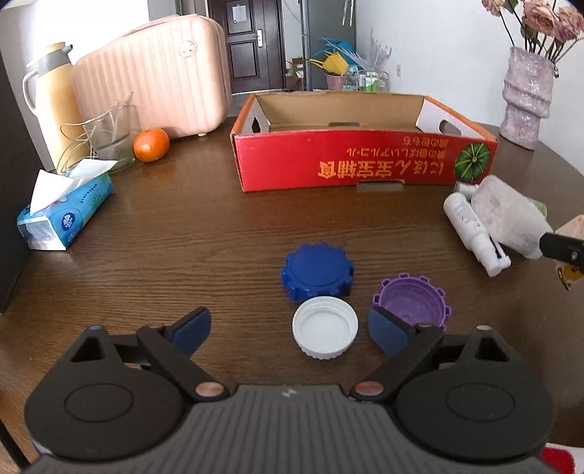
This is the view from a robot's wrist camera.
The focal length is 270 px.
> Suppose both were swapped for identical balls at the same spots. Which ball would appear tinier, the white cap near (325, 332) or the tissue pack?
the tissue pack
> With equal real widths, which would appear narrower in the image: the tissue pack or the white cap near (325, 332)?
the tissue pack
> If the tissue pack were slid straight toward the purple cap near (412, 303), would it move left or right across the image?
right
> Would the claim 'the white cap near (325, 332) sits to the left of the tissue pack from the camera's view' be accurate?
no
